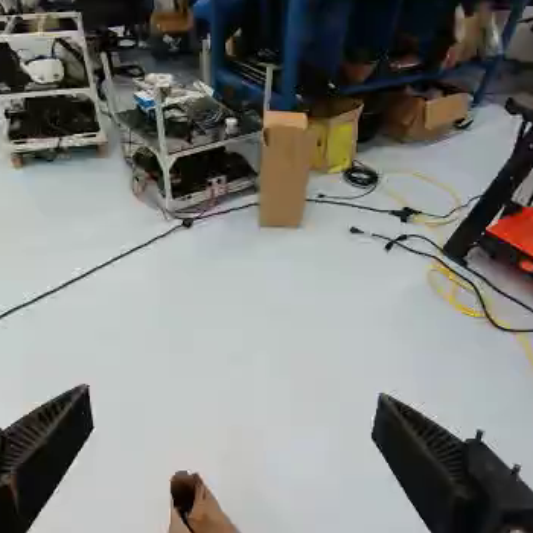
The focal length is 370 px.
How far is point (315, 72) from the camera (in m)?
1.694
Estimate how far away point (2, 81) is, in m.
1.699
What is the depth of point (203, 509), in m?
0.615
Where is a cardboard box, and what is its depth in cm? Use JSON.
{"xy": [284, 175], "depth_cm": 153.7}
